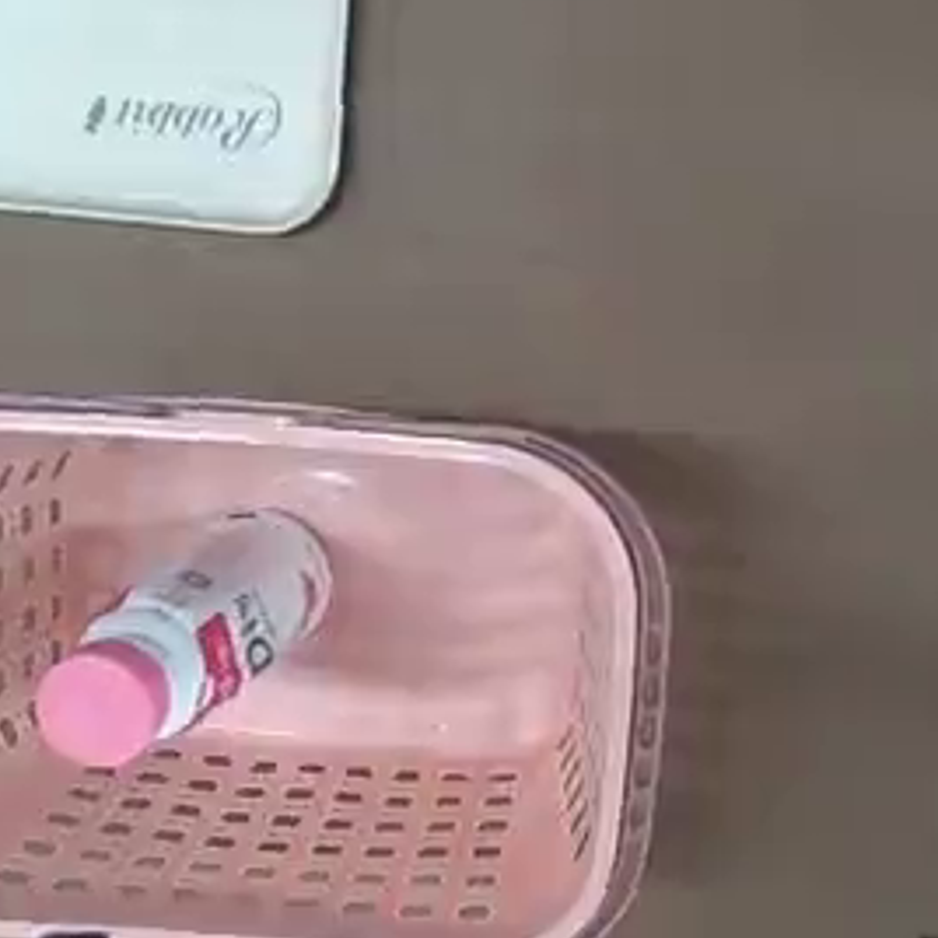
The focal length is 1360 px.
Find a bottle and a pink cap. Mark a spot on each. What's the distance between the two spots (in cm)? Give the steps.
Bottle: pixel (215, 621), depth ~ 48.7 cm
Pink cap: pixel (106, 698), depth ~ 43.3 cm
Difference in the image plane ~ 2.8 cm
Depth difference = 48.7 - 43.3 = 5.4 cm
Straight-line distance = sqrt(difference in the image plane**2 + depth difference**2) = sqrt(2.8**2 + 5.4**2) = 6.1 cm
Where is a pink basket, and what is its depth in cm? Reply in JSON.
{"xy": [425, 796], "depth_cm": 60.7}
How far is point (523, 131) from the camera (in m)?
0.60
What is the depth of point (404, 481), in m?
0.62
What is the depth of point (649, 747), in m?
0.47
